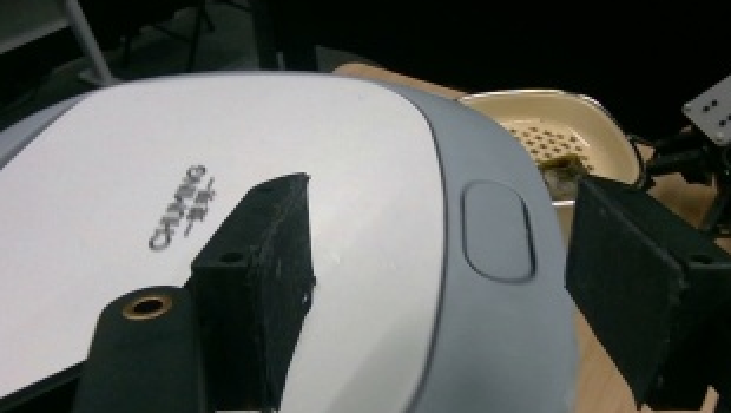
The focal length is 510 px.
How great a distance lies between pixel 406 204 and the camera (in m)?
0.16

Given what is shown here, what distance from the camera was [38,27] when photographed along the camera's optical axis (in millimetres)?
1933

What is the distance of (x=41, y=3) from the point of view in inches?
75.85

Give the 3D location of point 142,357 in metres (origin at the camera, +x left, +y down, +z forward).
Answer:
(0.027, 0.019, 0.065)

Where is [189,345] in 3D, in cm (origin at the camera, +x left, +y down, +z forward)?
(2.2, 1.8, 6.6)

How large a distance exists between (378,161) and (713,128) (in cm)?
35.8

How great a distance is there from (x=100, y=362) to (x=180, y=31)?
2.63 m

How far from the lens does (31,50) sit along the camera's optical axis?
209.6 cm

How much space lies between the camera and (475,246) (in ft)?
0.48

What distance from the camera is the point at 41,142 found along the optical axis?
19.2cm

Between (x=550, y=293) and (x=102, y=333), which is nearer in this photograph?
(x=102, y=333)

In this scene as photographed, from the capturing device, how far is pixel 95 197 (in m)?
0.17

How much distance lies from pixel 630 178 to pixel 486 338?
290 mm

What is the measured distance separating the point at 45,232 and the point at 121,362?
11.8 cm

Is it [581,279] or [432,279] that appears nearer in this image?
[581,279]

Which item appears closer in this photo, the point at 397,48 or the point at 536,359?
the point at 536,359

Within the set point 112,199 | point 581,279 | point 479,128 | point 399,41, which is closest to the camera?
point 581,279

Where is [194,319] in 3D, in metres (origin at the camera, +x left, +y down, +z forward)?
(0.024, 0.016, 0.072)

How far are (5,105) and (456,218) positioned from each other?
2.38 metres

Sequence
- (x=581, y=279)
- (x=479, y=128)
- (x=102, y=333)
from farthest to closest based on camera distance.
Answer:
(x=479, y=128), (x=581, y=279), (x=102, y=333)

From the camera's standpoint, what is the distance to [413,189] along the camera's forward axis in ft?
0.55

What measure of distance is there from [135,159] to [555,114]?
0.34 metres

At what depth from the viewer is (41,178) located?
178 millimetres
